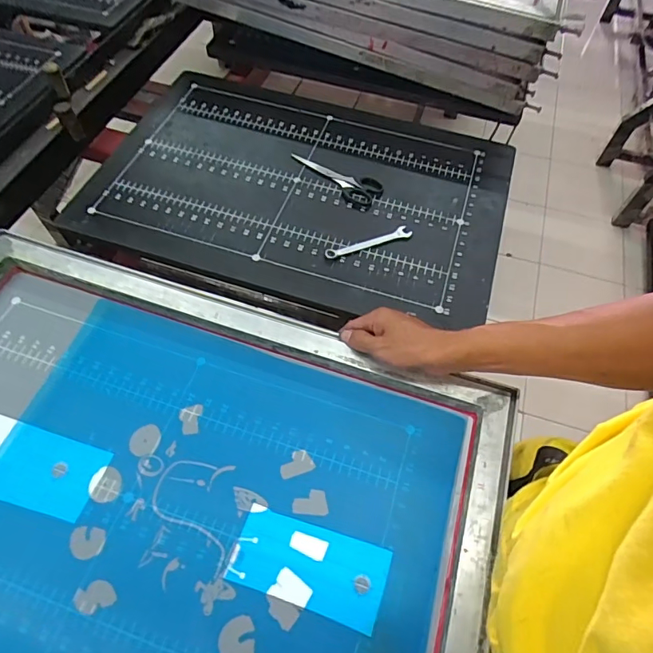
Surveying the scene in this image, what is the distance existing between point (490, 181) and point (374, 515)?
53.2 centimetres

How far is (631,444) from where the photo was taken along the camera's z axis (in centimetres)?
25.9

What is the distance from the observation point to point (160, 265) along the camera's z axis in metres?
0.631

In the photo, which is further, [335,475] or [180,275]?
[180,275]

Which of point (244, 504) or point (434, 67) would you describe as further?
point (434, 67)

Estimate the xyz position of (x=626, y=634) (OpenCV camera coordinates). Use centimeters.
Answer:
(13.3, 13.6, 20.4)

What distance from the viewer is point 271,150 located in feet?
2.473

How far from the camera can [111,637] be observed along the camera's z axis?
39.7cm

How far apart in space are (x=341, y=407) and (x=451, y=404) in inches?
4.80

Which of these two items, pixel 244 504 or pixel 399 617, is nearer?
pixel 399 617

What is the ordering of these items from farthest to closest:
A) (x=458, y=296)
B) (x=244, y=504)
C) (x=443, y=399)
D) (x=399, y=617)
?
1. (x=458, y=296)
2. (x=443, y=399)
3. (x=244, y=504)
4. (x=399, y=617)

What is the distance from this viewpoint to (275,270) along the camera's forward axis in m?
0.614

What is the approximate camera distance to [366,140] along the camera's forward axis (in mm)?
760

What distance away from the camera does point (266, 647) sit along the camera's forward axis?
1.301ft

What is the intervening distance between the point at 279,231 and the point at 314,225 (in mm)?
51

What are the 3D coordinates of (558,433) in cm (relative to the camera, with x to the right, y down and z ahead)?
(74.2, 34.1, 147.3)

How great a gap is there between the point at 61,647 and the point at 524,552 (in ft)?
1.270

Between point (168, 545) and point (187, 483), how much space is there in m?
0.058

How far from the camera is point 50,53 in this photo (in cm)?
87.5

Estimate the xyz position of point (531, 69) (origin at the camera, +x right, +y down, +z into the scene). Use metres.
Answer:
(0.322, -0.405, 0.725)

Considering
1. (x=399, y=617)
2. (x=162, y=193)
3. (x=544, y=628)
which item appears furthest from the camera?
(x=162, y=193)

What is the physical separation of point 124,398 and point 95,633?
0.715 feet

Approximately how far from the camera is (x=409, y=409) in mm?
515
